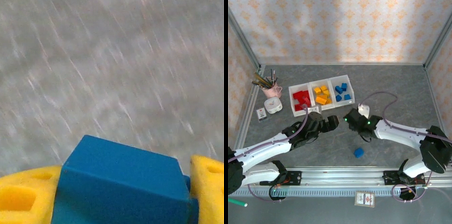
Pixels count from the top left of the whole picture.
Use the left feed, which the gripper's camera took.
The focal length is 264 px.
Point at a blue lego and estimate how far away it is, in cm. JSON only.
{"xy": [119, 186], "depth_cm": 7.4}
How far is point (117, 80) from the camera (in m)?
0.19
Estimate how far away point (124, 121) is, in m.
0.18
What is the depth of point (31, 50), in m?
0.20
